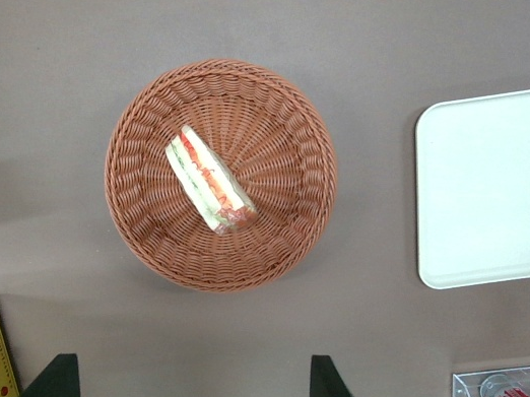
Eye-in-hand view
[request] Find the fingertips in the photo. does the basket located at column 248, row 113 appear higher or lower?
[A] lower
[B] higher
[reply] [B]
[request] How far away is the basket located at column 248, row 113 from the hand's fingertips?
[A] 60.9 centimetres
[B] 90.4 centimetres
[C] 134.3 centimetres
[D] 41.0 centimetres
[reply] [D]
